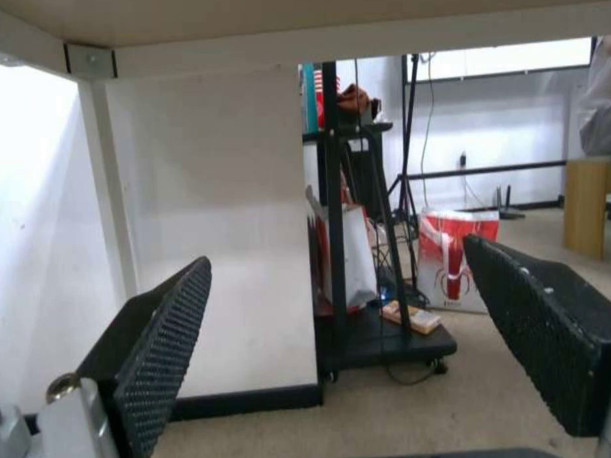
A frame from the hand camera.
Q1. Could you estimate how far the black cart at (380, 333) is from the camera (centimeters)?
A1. It's 102.2 centimeters away.

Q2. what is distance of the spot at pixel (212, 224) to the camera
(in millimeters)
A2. Roughly 807 millimeters.

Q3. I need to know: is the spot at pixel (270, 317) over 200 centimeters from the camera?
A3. no

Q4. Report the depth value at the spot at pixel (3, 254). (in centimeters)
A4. 81.0 centimeters, roughly.

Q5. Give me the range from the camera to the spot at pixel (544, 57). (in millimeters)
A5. 2432 millimeters from the camera.

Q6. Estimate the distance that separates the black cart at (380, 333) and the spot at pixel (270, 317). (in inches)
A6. Roughly 15.1 inches.

